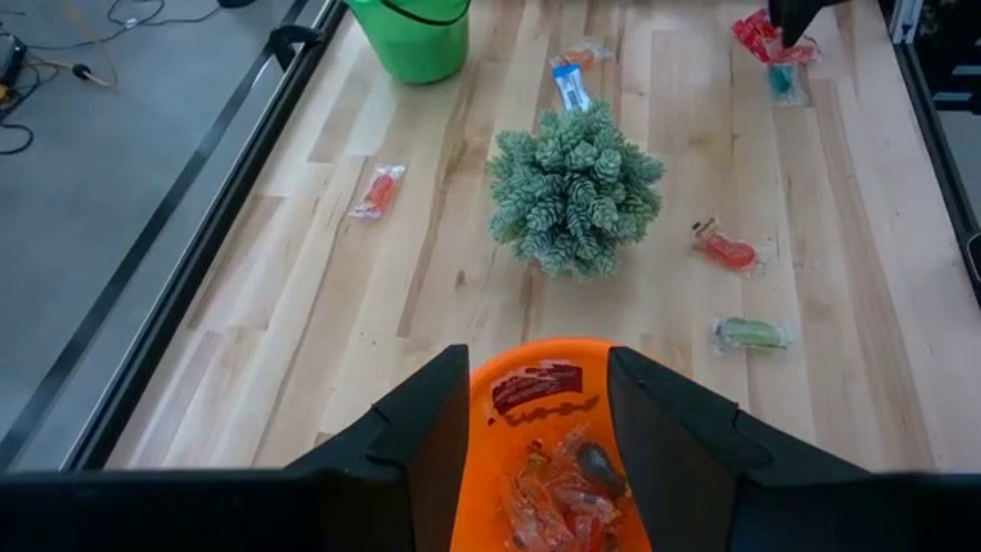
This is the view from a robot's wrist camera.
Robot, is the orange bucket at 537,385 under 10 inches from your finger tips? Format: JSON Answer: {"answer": true}
